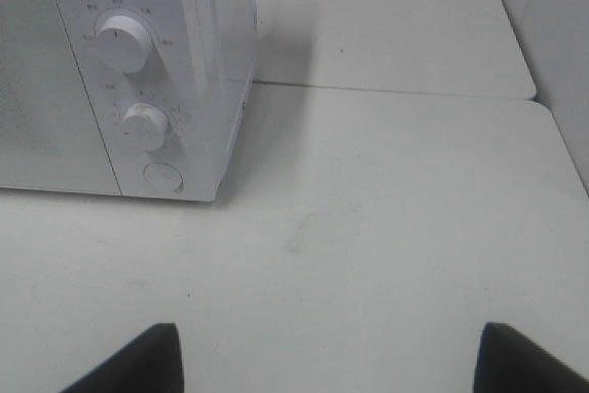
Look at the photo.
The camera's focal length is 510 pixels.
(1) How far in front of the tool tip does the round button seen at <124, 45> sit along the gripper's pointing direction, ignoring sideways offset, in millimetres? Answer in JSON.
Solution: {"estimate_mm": 301}
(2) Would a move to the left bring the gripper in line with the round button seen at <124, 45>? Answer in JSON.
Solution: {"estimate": true}
